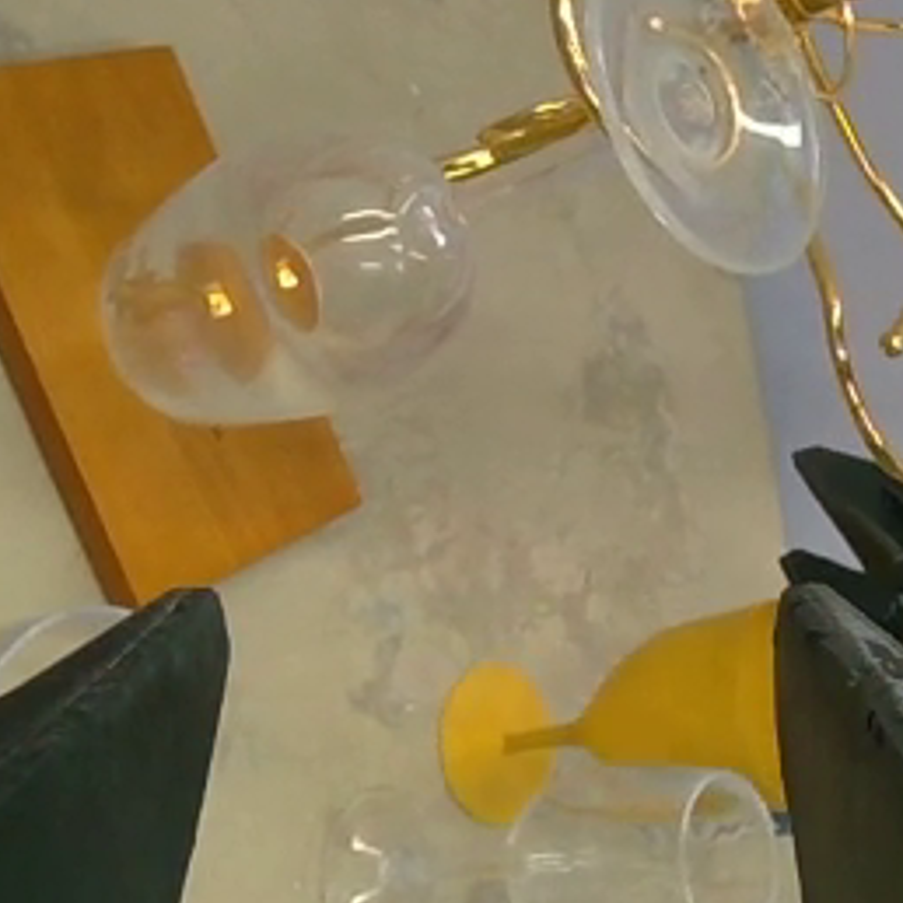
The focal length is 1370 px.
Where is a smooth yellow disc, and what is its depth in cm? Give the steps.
Location: (491, 705)
Opposite edges: (495, 663), (495, 824)
Apparent size = 824 - 663 = 161 px
Real size ≈ 7.4 cm
Depth = focal length · real size / apparent size = 1370 · 7.4 / 161 = 63.0 cm
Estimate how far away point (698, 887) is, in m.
0.451
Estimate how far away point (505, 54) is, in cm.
78.8
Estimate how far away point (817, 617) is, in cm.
13.2
